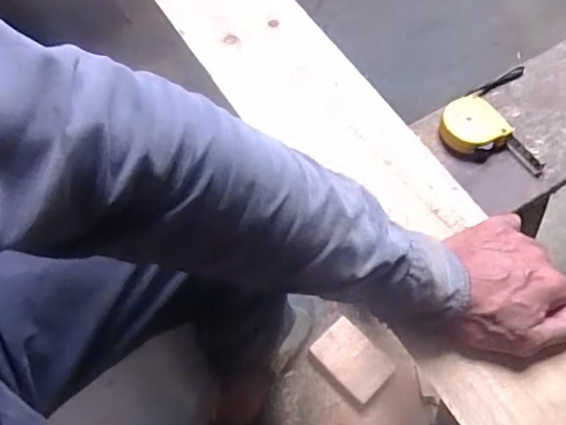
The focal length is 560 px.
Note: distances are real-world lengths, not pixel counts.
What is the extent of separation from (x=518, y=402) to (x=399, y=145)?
23.7 cm

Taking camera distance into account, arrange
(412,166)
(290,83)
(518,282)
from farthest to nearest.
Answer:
(290,83)
(412,166)
(518,282)

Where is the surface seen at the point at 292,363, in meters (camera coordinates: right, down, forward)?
(0.016, 0.245, 0.908)

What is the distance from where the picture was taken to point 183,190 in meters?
0.287

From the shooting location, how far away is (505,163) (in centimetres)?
54.2

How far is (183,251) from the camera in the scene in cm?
32.1

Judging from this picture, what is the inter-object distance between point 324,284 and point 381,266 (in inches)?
1.53

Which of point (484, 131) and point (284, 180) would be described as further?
point (484, 131)

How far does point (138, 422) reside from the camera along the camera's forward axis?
34.85 inches

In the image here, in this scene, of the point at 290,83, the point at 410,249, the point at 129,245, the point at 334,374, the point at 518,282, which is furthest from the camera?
the point at 334,374

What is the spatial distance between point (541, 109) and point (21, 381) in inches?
21.51

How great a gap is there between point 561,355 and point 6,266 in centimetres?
46.0

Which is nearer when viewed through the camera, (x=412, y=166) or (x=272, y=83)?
(x=412, y=166)

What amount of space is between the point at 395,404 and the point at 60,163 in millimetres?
751

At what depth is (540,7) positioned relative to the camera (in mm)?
1314

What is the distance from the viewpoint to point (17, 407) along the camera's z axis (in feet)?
1.484

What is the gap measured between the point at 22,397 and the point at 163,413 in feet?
1.521

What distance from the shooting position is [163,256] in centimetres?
32.4

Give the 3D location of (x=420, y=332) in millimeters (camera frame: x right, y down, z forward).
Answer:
(104, 91, 425)

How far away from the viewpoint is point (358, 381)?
87.1 cm

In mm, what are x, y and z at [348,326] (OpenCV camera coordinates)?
(108, 188, 922)

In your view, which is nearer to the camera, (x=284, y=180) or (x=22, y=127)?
(x=22, y=127)

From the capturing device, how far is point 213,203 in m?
0.300
